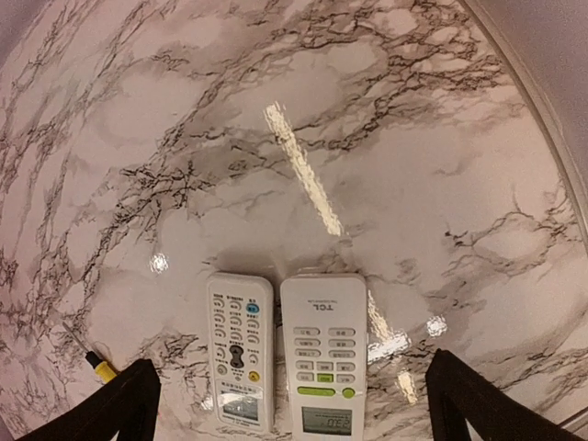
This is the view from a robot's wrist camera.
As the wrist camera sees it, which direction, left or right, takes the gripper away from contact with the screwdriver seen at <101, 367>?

right

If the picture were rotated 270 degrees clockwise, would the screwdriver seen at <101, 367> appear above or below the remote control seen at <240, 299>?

below

